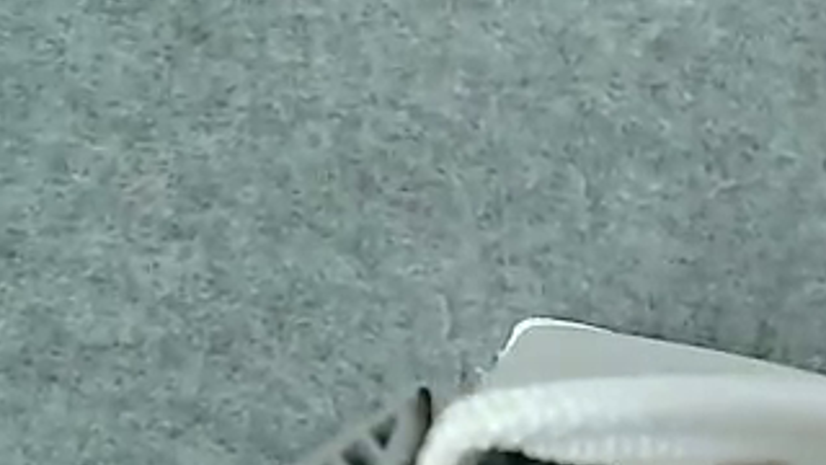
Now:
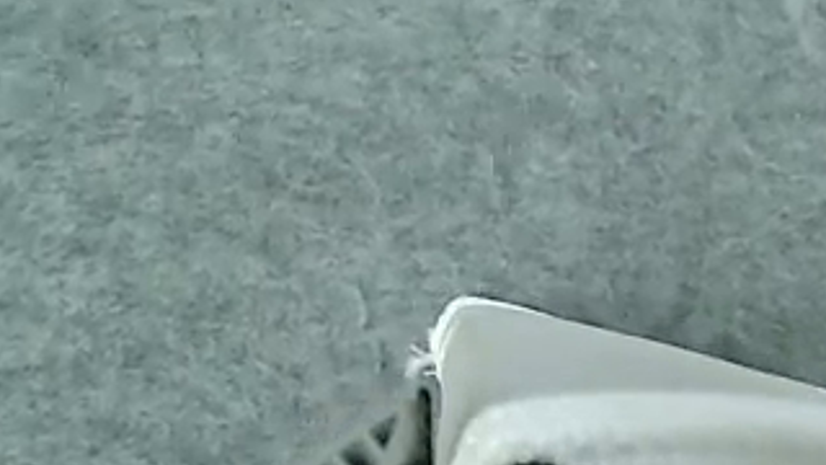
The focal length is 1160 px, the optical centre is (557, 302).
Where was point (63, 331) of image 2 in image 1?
[154, 312]
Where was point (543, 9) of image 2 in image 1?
[643, 38]
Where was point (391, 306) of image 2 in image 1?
[473, 317]
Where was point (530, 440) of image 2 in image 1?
moved
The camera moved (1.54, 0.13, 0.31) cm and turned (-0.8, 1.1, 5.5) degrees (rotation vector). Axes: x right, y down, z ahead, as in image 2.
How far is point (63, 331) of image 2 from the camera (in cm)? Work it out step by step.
Match in image 1: (154, 312)
Lens distortion: small
With the camera's turn undone = (154, 312) rotated by (0.8, -1.1, -5.5) degrees = (131, 336)
Parallax in x = 131 - 63 = 68 px
Pixels from centre = 131 - 557 = -426 px
Depth = (focal length × move right - pixels from centre × move ahead) / parallax = (1160 × 1.54 - (-426) × 0.31) / 68 = (1786.4 - (-132.06)) / 68 = 1918.46 / 68 = 28.2 cm
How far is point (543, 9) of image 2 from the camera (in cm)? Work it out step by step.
Match in image 1: (643, 38)
Lens distortion: small
With the camera's turn undone = (643, 38) rotated by (0.8, -1.1, -5.5) degrees = (594, 15)
Parallax in x = 594 - 543 = 51 px
Pixels from centre = 594 - 557 = 37 px
Depth = (focal length × move right - pixels from centre × move ahead) / parallax = (1160 × 1.54 - 37 × 0.31) / 51 = (1786.4 - 11.47) / 51 = 1774.93 / 51 = 34.8 cm
